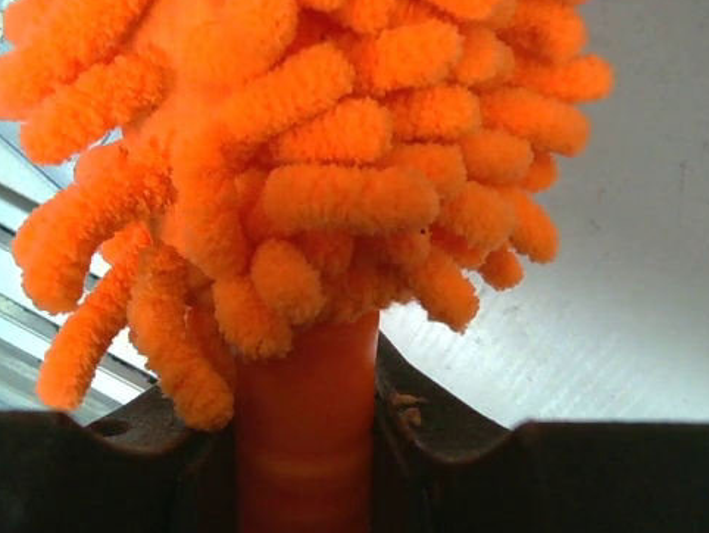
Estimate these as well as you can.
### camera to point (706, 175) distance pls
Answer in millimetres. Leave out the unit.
192

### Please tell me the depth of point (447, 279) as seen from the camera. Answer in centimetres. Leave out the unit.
8.7

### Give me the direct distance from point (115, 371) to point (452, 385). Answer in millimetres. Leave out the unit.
137

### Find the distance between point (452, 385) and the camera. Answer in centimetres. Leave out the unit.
22.4

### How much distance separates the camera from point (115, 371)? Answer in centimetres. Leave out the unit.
23.6

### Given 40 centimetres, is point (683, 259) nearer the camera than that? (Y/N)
Y

